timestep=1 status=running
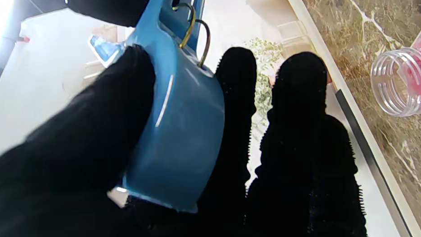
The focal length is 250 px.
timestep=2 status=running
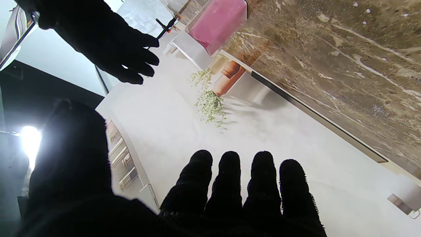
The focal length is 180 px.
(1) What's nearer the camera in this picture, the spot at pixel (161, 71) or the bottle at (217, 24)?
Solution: the bottle at (217, 24)
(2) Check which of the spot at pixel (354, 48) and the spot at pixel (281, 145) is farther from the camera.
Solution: the spot at pixel (281, 145)
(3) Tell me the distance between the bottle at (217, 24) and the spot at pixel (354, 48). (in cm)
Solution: about 20.3 cm
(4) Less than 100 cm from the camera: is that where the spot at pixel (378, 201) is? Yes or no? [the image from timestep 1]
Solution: yes
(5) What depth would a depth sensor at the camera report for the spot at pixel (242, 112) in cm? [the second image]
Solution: about 69.2 cm
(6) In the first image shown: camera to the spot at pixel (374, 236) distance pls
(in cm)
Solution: about 51.0 cm
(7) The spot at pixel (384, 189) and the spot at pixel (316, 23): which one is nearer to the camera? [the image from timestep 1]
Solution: the spot at pixel (384, 189)
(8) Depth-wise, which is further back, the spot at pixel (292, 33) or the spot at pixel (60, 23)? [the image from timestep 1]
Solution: the spot at pixel (60, 23)
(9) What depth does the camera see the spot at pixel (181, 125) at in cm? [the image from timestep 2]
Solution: about 80.0 cm
